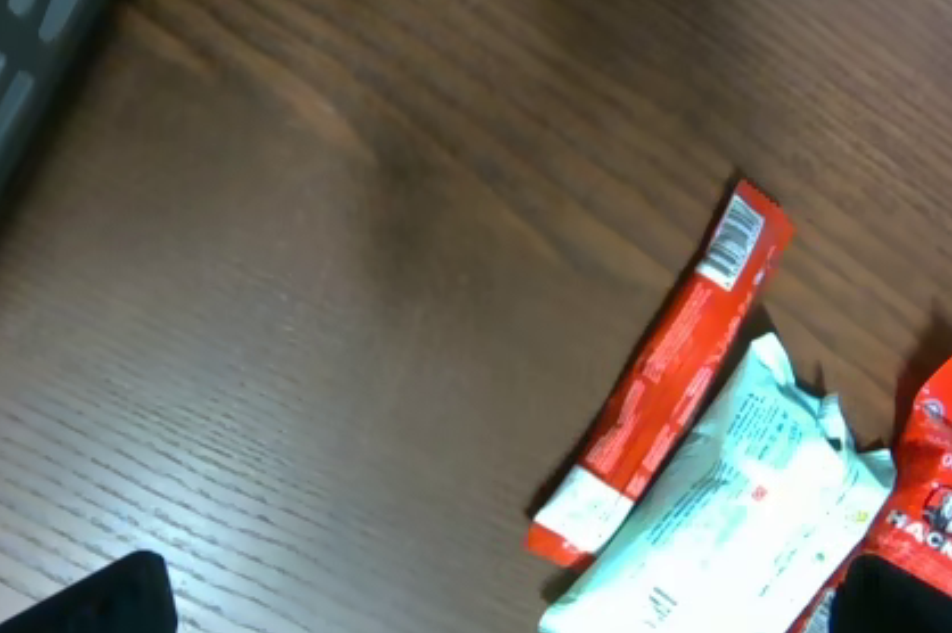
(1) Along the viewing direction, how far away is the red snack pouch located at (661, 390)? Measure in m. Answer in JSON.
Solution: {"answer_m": 0.268}
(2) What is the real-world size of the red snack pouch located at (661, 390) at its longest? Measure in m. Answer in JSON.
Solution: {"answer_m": 0.154}
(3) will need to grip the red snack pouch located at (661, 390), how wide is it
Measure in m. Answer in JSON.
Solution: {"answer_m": 0.028}
